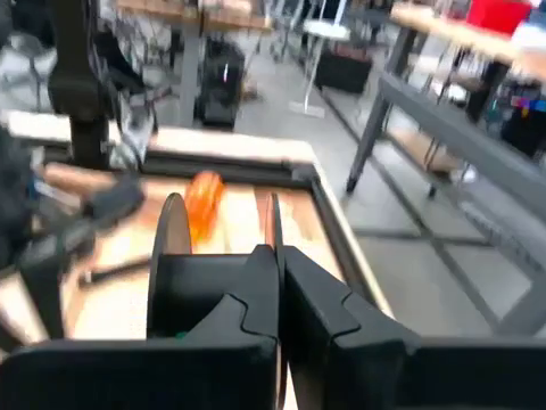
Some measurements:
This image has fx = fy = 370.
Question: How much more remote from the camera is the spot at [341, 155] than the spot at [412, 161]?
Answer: About 93 centimetres.

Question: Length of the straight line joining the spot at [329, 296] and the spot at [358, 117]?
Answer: Around 364 centimetres.

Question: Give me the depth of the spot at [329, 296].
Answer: Somewhere near 7 centimetres.

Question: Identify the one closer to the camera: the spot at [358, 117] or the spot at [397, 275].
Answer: Going with the spot at [397, 275].

